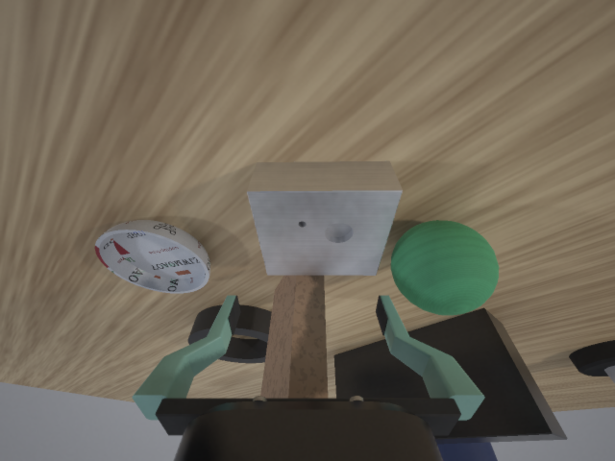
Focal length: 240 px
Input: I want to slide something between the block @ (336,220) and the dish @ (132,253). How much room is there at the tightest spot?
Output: 4.8 cm
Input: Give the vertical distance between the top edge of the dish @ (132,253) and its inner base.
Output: 1.1 cm
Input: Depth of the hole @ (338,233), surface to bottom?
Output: 0.5 cm
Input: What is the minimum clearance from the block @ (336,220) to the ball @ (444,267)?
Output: 0.8 cm
